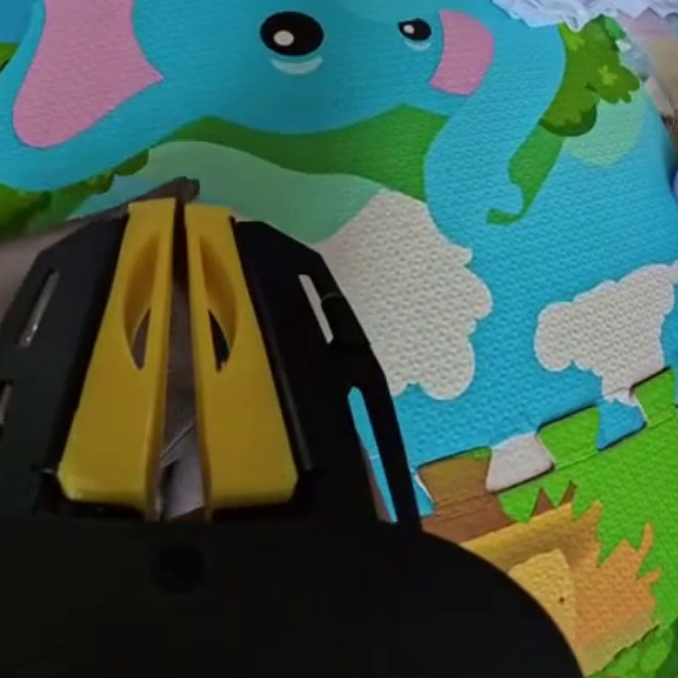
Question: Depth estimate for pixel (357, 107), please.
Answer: The camera is 40.8 cm from pixel (357, 107).

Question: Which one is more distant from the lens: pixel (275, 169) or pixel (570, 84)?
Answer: Pixel (570, 84), I'd say.

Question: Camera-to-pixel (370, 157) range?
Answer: 40.1 cm.

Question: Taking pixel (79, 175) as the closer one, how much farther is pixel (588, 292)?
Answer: 7.2 cm behind.

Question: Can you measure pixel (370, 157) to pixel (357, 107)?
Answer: Just about 5.4 cm.

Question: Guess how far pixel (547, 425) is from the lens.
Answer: 38.9 cm or so.

